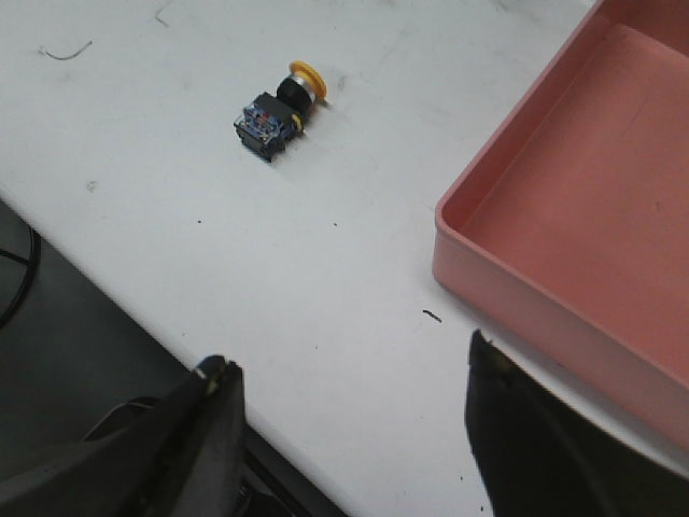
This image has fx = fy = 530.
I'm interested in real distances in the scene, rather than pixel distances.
Straight-line distance, the spot at column 398, row 293 to the spot at column 355, row 474: 126 mm.
The z-distance from the camera to the spot at column 190, row 187 is 426 mm.
From the lens, the spot at column 355, row 474 is about 344 mm away.
Out of the spot at column 504, row 53 and the spot at column 64, row 288, the one further from the camera is the spot at column 64, row 288.
The estimated depth of the spot at column 398, row 293 from the camera is 390 mm.
Measured from the camera, the spot at column 557, row 204 is 408 mm away.
